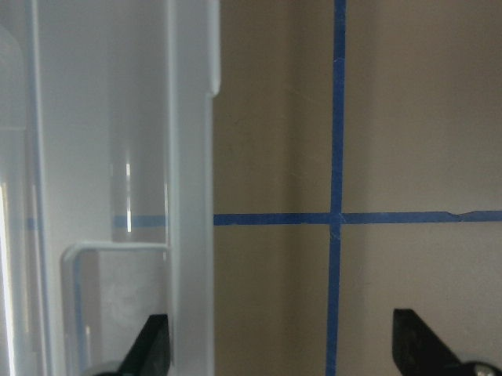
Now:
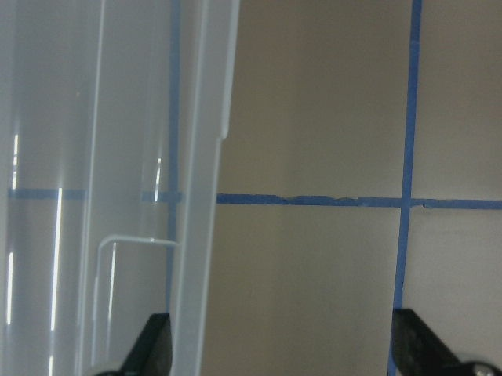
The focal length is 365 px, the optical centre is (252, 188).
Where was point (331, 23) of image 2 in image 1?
out of view
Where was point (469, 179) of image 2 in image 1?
out of view
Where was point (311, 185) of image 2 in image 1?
[486, 198]
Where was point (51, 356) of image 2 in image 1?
out of view
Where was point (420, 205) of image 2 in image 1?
out of view
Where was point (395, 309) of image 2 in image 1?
on the gripper
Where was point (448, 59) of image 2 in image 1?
out of view
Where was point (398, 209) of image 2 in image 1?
out of view
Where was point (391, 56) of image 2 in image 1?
out of view
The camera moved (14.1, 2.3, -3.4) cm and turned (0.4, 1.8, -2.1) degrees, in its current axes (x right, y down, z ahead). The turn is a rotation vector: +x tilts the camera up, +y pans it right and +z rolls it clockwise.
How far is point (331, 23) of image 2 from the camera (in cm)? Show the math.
Same point in image 1: out of view, so can't triangulate
Depth by eye ≈ 35.4 cm
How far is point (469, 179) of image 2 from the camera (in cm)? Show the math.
Same point in image 1: out of view, so can't triangulate
Depth by eye ≈ 38.3 cm
